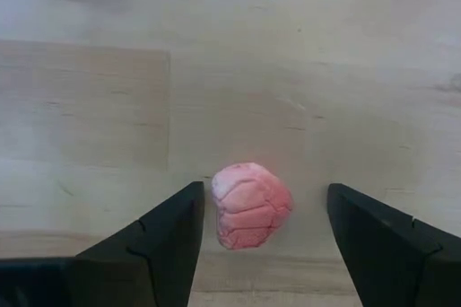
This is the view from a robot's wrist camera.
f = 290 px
how wide the pink fruit is (centimetres)? Just the number. Answer: 2.7
What's the z-distance of the pink fruit from the camera (centimetres)? Just the number. Answer: 9.9
